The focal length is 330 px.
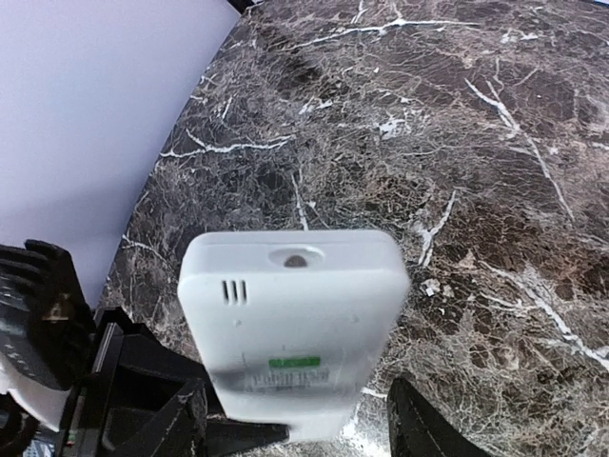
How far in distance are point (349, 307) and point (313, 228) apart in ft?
0.805

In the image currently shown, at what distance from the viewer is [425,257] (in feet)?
0.834

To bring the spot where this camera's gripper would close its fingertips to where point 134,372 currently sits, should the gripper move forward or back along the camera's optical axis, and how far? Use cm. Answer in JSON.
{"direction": "forward", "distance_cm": 3.8}

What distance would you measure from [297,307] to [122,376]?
0.365 feet

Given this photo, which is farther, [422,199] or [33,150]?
[33,150]

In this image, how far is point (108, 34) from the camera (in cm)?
43.0

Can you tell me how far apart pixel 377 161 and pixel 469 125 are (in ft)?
0.317

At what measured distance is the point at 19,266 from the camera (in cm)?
7.2

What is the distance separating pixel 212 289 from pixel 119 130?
0.555 meters

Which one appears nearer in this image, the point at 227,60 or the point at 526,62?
the point at 526,62

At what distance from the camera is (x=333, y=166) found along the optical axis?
0.330m

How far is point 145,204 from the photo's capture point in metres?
0.512

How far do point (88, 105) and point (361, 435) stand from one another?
598 millimetres

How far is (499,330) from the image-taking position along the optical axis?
0.206 metres

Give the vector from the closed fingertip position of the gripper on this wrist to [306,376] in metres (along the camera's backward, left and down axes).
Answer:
(-0.005, -0.003, -0.004)

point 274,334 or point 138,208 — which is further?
point 138,208

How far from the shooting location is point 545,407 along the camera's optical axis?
167 mm

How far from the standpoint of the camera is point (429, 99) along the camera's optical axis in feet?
0.951

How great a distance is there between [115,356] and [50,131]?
47.6 cm

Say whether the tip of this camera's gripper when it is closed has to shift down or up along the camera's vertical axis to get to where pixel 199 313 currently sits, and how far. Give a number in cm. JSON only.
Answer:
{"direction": "up", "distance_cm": 3.1}

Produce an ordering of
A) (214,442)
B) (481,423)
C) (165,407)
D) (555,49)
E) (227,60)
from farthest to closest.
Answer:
(227,60) > (555,49) > (481,423) > (214,442) > (165,407)

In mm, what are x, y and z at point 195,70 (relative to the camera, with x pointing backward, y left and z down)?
(-573, 198, -313)

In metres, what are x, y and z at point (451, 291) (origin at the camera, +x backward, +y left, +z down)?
(-0.235, -0.123, 0.049)

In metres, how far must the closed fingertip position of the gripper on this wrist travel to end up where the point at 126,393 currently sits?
0.092

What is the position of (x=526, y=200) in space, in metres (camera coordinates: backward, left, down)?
(-0.219, -0.188, -0.024)

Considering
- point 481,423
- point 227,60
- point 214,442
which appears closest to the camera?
point 214,442

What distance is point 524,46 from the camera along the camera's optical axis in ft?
0.797
